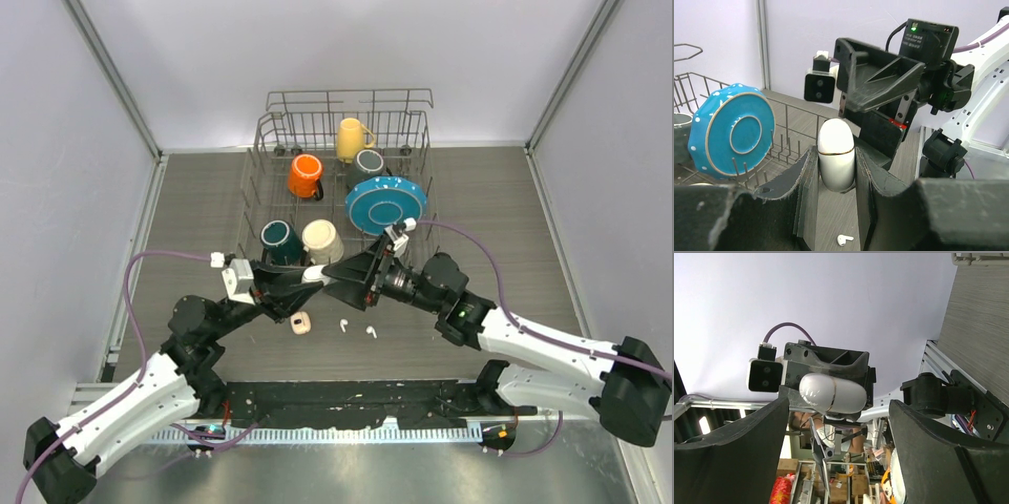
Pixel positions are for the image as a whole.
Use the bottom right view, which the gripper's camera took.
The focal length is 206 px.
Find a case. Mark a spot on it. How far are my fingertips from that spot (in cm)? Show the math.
Where the fingertips would meet: pixel (838, 403), depth: about 14.9 cm
Case: pixel (833, 393), depth: about 13.3 cm
Ahead = object depth - fingertip depth = 13.3 - 14.9 = -1.6 cm
Right of the fingertips: about -0.3 cm
Down from the fingertips: about -0.8 cm
Total distance = sqrt(ahead^2 + right^2 + down^2) = sqrt((-1.6)^2 + (-0.3)^2 + (-0.8)^2) = 1.8 cm
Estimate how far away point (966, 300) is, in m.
0.488
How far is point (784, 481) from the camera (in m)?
3.523
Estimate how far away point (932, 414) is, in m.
0.404
